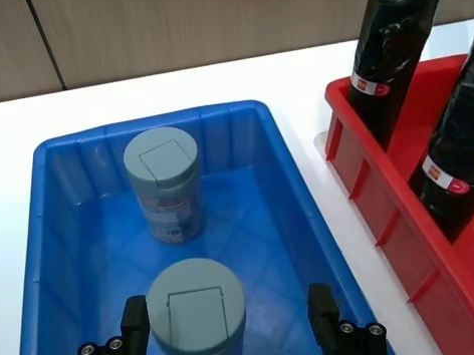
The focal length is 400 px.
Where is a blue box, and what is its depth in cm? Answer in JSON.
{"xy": [94, 256], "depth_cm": 29.5}
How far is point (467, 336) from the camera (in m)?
0.215
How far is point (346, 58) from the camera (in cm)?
46.5
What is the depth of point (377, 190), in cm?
28.2
